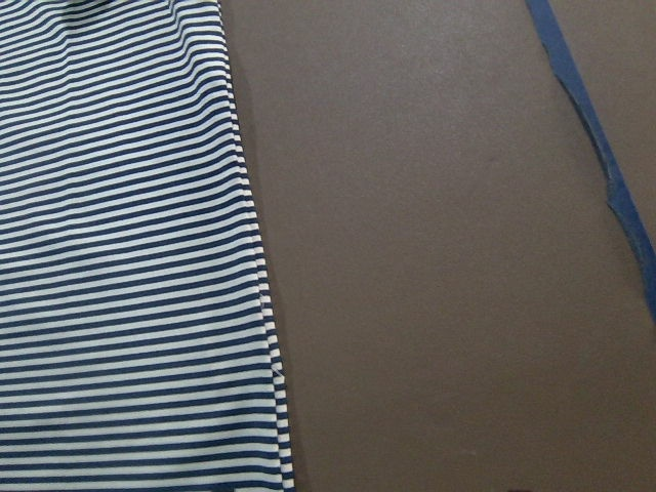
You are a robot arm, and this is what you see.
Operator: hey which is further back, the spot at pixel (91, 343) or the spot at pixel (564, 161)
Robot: Looks like the spot at pixel (91, 343).
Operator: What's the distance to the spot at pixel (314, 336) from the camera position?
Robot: Roughly 8.8in from the viewpoint.
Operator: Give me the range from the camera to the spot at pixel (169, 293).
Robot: Somewhere near 9.6in.
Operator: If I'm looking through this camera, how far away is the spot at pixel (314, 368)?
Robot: Estimated at 8.6in.
